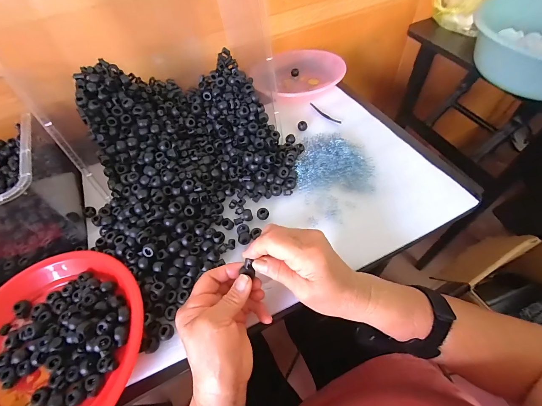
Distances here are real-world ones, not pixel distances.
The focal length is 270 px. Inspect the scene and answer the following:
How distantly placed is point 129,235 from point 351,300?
0.289 m

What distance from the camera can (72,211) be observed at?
41.5 centimetres

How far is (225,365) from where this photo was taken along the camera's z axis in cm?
24.1

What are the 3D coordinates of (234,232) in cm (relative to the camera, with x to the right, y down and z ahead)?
(-5.2, 4.2, 38.1)

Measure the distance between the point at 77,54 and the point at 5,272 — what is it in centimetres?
33.4

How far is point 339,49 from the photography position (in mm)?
682

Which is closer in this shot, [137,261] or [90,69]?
[137,261]

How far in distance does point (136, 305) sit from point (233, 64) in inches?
16.02

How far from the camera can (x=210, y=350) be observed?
9.48 inches

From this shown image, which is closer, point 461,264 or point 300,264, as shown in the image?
point 300,264

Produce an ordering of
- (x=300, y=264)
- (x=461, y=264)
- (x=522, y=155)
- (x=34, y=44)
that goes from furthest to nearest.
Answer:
(x=522, y=155) > (x=461, y=264) > (x=34, y=44) > (x=300, y=264)

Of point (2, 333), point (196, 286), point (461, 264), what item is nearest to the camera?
point (196, 286)

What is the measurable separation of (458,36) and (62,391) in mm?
990

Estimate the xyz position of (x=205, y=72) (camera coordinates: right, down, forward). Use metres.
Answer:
(-0.115, -0.228, 0.482)

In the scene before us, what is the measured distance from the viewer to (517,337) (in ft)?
0.852

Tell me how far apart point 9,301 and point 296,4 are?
0.699 m

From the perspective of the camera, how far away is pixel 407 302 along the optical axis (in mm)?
277

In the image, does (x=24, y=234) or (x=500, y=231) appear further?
(x=500, y=231)

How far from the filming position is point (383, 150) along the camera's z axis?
476 millimetres

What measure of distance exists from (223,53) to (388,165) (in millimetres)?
344

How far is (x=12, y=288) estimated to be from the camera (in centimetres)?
34.8

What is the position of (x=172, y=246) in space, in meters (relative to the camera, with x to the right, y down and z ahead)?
(-0.130, 0.057, 0.354)

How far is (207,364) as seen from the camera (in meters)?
0.239
